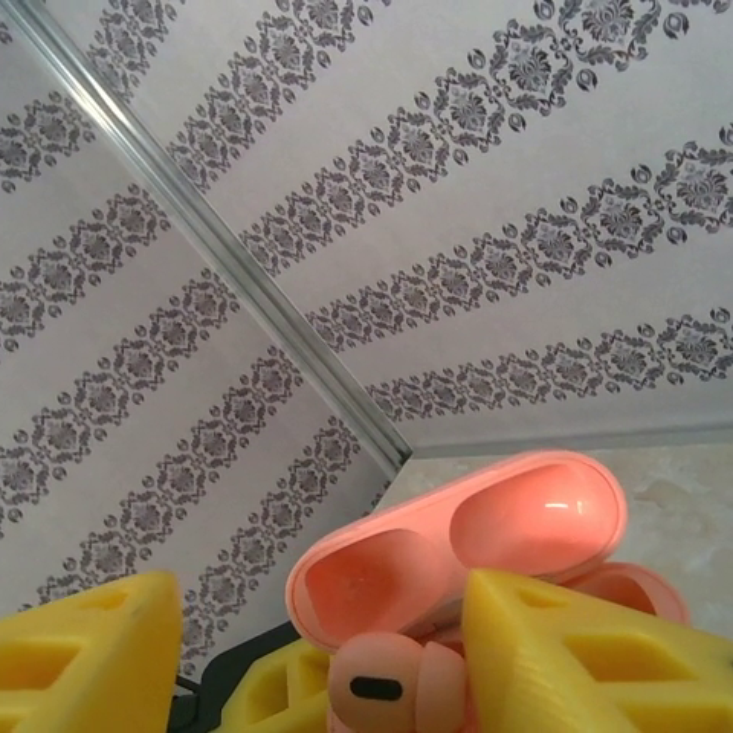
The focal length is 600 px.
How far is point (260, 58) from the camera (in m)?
0.563
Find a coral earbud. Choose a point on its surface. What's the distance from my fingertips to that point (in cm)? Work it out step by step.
Where the fingertips would meet: pixel (325, 599), depth ≈ 9.3 cm
Coral earbud: pixel (390, 683), depth ≈ 9.2 cm
Ahead = object depth - fingertip depth = 9.2 - 9.3 = -0.1 cm
Right of the fingertips ≈ 1.0 cm
Down from the fingertips ≈ 1.2 cm
Total distance = sqrt(ahead^2 + right^2 + down^2) = sqrt((-0.1)^2 + 1.0^2 + 1.2^2) = 1.6 cm
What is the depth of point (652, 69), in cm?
38.3
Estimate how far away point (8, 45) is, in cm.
68.7
